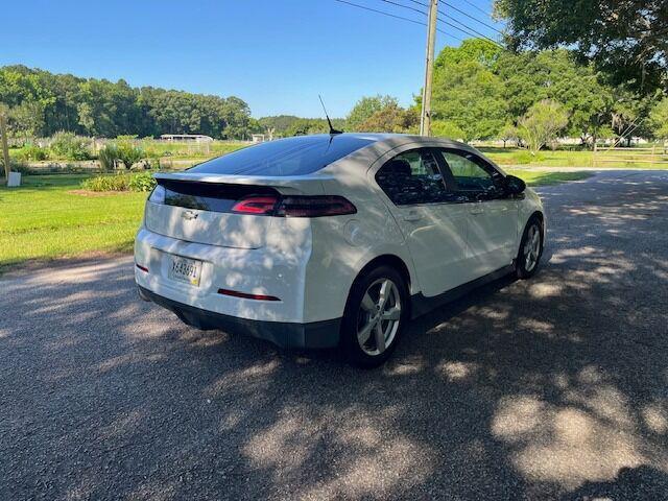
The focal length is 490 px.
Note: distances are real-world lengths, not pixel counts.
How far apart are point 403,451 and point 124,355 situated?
7.35 feet

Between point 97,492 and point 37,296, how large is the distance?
3546mm

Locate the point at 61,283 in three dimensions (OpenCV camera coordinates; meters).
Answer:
(-3.14, 0.38, 5.63)

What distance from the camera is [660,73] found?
48.0 feet

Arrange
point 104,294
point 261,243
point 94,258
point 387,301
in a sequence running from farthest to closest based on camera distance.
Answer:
point 94,258, point 104,294, point 387,301, point 261,243

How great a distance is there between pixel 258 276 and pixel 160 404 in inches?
39.2

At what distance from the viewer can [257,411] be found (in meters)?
2.90

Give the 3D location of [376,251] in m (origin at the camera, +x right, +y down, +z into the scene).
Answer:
(0.28, 0.00, 3.21)

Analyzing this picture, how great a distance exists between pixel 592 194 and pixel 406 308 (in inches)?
515

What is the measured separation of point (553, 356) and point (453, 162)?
179 cm

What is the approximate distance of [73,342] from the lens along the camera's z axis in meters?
3.87

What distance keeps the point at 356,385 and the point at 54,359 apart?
2.21 metres

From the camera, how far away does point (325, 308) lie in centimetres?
299

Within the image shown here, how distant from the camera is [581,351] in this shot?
3.74 metres

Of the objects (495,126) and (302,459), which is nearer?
(302,459)

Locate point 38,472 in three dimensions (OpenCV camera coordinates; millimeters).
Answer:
(-1426, 1069, 2363)

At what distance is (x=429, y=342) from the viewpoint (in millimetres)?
3928

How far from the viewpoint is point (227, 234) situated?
3.01m

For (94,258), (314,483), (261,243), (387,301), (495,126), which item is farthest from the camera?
(495,126)

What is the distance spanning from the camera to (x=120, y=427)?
9.00 feet

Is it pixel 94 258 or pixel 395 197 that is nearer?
pixel 395 197

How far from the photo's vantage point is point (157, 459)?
2.46 meters

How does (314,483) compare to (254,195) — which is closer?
(314,483)
